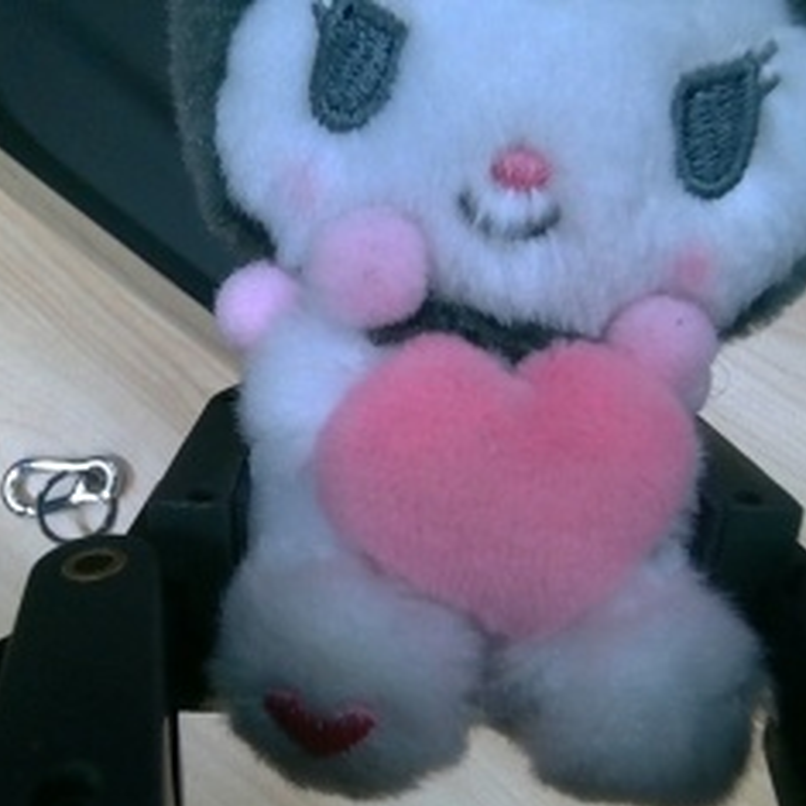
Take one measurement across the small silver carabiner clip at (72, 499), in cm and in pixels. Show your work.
Actual span ≈ 4.5 cm
Edge pixels: (5, 499), (114, 499)
Span in the image = 114 - 5 = 109 px
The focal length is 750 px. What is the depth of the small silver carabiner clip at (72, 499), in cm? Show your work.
Distance from the camera = focal length × actual span / span in the image = 750 × 4.5 / 109 = 31.0 cm
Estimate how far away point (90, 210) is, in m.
0.303
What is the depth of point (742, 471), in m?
0.082
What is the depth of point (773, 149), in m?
0.072
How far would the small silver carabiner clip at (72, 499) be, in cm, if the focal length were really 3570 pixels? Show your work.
Distance from the camera = focal length × actual span / span in the image = 3570 × 4.5 / 109 = 147.4 cm
